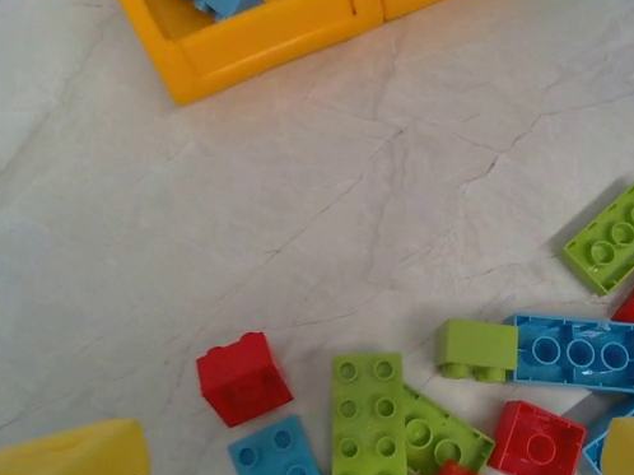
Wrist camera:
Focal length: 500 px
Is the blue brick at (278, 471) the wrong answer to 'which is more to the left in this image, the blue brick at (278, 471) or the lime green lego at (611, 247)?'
no
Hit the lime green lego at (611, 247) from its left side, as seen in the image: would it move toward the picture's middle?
no
